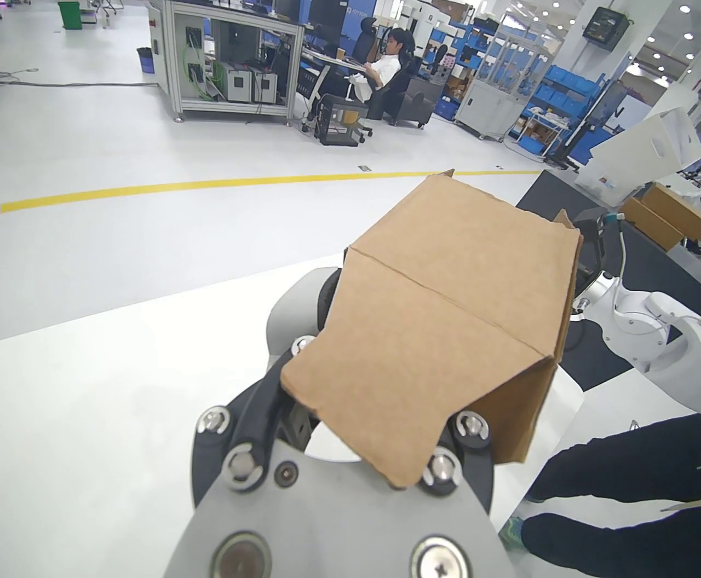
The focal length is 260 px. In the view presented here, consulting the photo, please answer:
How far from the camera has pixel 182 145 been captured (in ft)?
6.83

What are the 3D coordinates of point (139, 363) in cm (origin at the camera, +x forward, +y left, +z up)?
(39.1, 31.3, -11.0)

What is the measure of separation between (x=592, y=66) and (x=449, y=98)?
9.740 feet

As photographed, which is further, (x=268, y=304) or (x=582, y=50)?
(x=582, y=50)

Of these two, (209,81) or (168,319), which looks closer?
(168,319)

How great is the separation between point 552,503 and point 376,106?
15.080ft

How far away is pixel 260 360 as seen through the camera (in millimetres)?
443

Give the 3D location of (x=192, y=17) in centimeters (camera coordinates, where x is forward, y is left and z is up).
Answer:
(193.2, 122.5, 224.9)

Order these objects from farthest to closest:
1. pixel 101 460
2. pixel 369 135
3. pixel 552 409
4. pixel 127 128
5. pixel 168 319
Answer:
1. pixel 369 135
2. pixel 127 128
3. pixel 552 409
4. pixel 168 319
5. pixel 101 460

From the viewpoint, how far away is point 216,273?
137.4 centimetres

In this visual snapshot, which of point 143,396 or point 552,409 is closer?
point 143,396

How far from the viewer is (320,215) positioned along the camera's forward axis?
75.86 inches

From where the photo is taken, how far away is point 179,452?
0.34 metres

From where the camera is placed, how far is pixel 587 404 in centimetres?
143.1

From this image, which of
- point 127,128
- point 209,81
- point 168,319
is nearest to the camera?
point 168,319

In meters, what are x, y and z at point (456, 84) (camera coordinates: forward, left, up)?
(6.444, -2.944, 5.354)

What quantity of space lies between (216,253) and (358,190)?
1.40 m

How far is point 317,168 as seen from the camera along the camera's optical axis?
2394mm

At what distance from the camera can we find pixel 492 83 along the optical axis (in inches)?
188.00

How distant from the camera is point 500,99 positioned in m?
4.56

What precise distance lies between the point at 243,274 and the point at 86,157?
155.4cm

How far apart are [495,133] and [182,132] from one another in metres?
5.70

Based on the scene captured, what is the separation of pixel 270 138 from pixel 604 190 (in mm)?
2647
